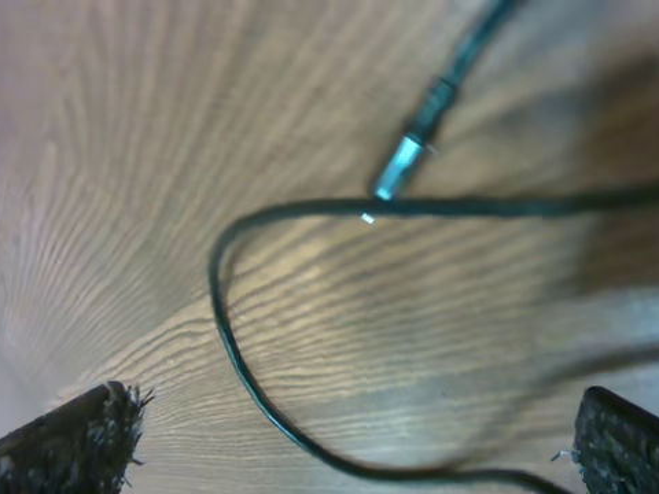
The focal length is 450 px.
Input: In this image, is point 214,201 over 0.27 metres away from the camera? Yes or no?
Output: No.
Input: In this image, is point 94,284 over 0.2 metres away from the camera? Yes or no?
Output: Yes.
Input: In this image, is point 190,391 over 0.2 metres away from the camera? Yes or no?
Output: Yes.
Input: In this image, is point 10,310 over 1.1 metres away from the camera? Yes or no?
Output: No.
